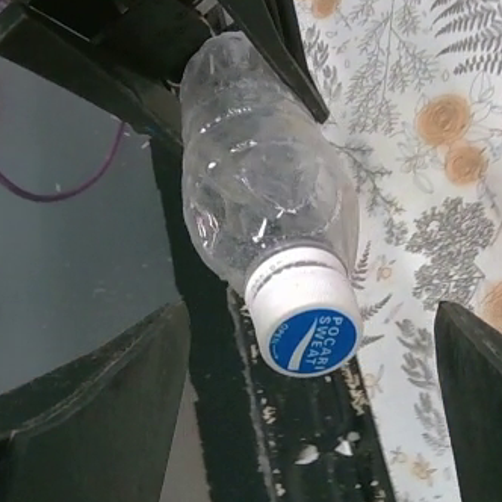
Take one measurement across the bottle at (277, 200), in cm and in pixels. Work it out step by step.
Physical size ≈ 5.5 cm
Endpoints: (198, 250), (340, 162)
Apparent size = √((340 - 198)² + (250 - 162)²) = 167 px
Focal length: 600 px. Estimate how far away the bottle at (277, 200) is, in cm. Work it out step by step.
Depth = focal length × physical size / apparent size = 600 × 5.5 / 167 = 19.8 cm
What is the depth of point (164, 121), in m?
0.268
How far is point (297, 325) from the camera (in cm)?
15.8
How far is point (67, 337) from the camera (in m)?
0.563
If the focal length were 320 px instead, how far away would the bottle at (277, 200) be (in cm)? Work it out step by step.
Depth = focal length × physical size / apparent size = 320 × 5.5 / 167 = 10.5 cm
